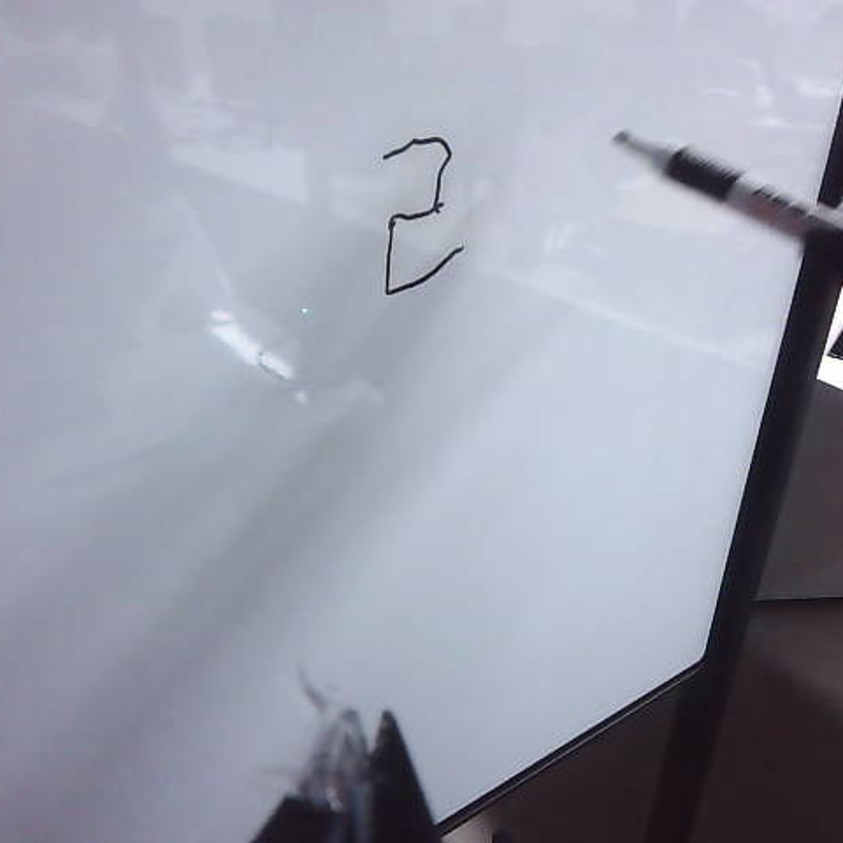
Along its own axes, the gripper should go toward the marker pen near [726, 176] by 11.5 cm right and 1.4 cm up.
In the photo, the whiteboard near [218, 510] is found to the left of the gripper.
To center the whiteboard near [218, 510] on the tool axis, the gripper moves 9.0 cm left and 12.2 cm down.
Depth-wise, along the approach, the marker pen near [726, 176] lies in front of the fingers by 25.0 cm.
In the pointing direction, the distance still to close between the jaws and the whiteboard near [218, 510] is 22.0 cm.
